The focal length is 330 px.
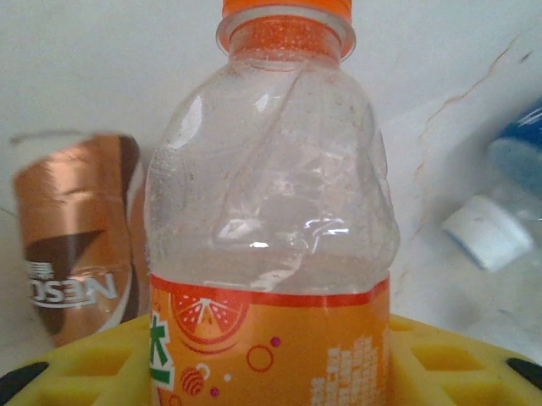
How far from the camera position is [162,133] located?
0.198 meters

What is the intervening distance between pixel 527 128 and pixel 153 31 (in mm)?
201

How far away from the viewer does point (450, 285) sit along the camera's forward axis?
17.5cm

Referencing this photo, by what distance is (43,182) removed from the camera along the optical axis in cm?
14.1

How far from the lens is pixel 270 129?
73mm

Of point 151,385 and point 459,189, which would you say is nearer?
point 151,385

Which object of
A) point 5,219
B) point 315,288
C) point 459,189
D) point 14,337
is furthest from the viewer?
point 5,219

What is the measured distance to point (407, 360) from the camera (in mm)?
63

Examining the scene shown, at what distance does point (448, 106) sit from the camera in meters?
0.177

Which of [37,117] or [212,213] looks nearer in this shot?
[212,213]

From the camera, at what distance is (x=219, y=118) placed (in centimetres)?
7.5

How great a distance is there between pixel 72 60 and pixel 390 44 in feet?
0.630

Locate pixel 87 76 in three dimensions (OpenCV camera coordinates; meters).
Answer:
(-0.114, -0.078, 0.205)

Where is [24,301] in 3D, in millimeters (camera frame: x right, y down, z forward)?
(-122, 49, 163)

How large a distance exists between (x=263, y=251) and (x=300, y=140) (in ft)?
0.086

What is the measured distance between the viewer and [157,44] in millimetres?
199

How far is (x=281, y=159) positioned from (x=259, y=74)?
2.3 centimetres

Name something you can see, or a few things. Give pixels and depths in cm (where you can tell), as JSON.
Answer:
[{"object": "clear plastic bottle", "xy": [271, 211]}, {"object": "white-capped bottle", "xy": [487, 228], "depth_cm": 13.7}]
